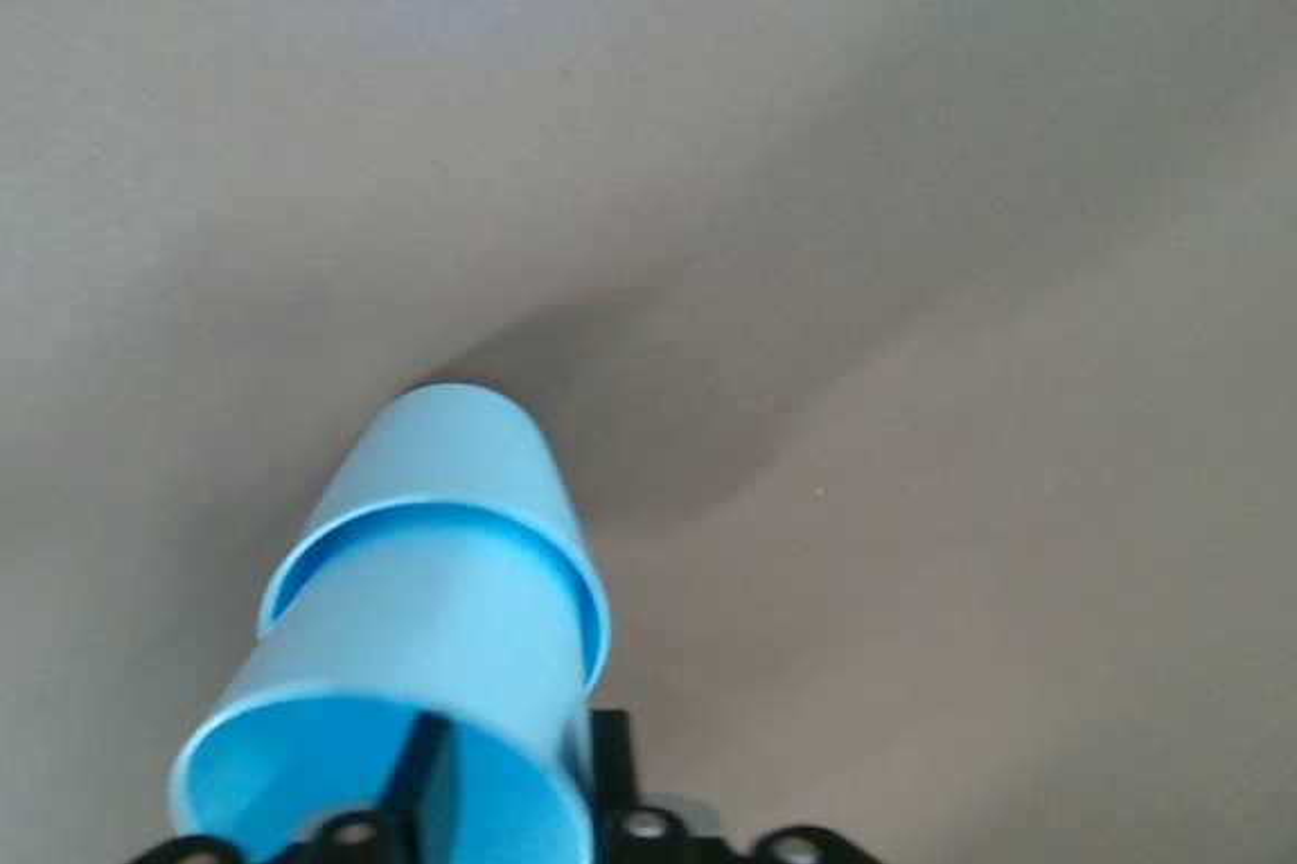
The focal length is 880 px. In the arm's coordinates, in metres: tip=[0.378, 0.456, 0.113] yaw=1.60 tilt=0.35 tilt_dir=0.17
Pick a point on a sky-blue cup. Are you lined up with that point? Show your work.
Sky-blue cup: at (445, 680)
Going straight down, the gripper lands at: (523, 752)
Gap right in the image ≈ -0.010 m
Gap up in the image ≈ 0.037 m
Image right, in the arm's axes = (cos(yaw), sin(yaw)) = (cos(1.60), sin(1.60)) = (-0.029, 1.000)
Image up, in the arm's axes = (-sin(yaw), cos(yaw)) = (-1.000, -0.029)
Move = gap right * image right + gap up * image up = -0.010 * (-0.029, 1.000) + 0.037 * (-1.000, -0.029) = (-0.037, -0.011) m
New position = tip + move = (0.378, 0.456) + (-0.037, -0.011) = (0.341, 0.445) m
Distance to move = sqrt((-0.037)^2 + (-0.011)^2) = 0.039 m
Lined up (within 0.02 m)? 0.039 >= 0.02, so no
